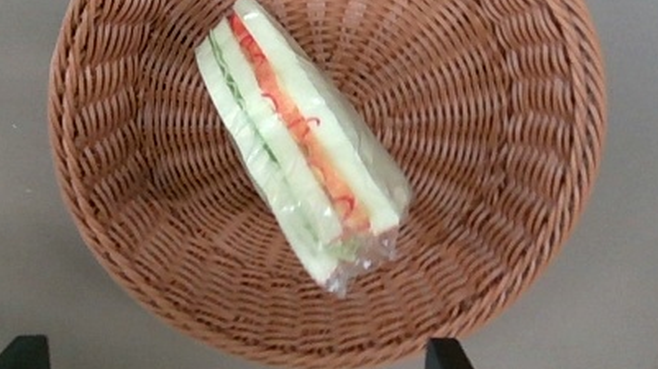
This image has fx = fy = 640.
**How far ahead, along the approach direction, is the sandwich seen at x=301, y=140 from the gripper fingers, in inches? No need to be exact. Digits only.**
5

**Is the sandwich seen at x=301, y=140 further left than the gripper is? Answer yes or no.**
no

**left or right of the jaws: the basket seen at x=483, y=69**
right

**how far ahead along the gripper direction is the basket seen at x=483, y=69
I need it in inches. No need to be exact. Digits only.**
8

